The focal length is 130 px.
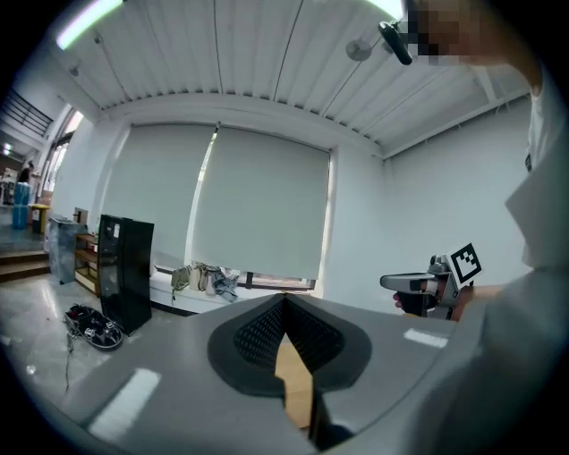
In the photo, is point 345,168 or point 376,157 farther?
point 376,157

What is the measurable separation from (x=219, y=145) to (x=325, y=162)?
62.16 inches

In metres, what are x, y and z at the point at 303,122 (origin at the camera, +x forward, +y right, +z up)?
(1.595, 0.269, 1.457)

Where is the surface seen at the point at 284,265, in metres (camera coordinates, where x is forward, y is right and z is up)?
(1.734, 0.006, -0.494)

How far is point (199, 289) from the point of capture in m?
1.288

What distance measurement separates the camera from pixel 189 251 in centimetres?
150.5

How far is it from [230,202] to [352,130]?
2153 mm

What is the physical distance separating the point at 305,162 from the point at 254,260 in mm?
1556

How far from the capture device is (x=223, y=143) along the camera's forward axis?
1632 mm

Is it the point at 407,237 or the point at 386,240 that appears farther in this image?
the point at 386,240

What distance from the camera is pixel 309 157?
1881mm

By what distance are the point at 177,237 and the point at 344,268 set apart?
7.391ft

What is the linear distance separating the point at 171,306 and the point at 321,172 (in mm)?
2700

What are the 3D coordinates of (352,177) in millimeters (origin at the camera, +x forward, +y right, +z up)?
(1826, 1005, 747)

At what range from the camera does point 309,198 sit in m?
1.848

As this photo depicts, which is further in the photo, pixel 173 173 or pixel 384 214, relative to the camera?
pixel 384 214

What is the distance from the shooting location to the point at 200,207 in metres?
1.547

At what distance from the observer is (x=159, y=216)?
1.411 metres

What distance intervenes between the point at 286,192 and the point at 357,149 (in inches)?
56.45

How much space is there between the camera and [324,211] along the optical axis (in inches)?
74.15

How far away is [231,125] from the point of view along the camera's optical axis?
1.636 meters
